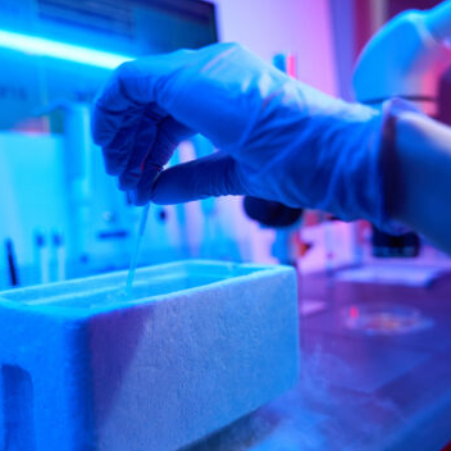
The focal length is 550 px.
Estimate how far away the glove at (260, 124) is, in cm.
35.8
